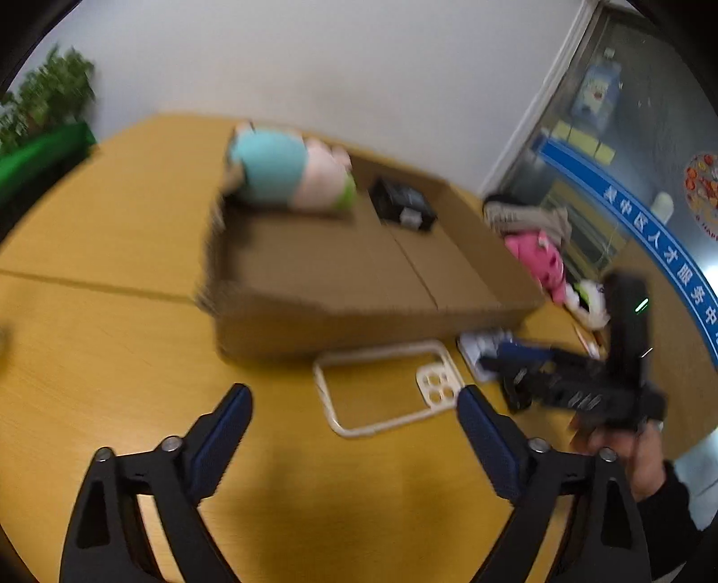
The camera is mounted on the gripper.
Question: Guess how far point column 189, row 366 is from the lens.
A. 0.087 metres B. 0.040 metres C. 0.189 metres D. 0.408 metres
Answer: C.

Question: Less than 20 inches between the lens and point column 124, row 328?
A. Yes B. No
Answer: A.

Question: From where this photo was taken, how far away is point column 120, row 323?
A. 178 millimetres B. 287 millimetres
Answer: A.

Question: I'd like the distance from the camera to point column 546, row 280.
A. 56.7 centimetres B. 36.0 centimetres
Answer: A.

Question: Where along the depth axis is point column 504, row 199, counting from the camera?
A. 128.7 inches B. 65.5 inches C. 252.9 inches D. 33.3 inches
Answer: D.

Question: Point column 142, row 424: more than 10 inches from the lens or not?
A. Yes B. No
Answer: B.

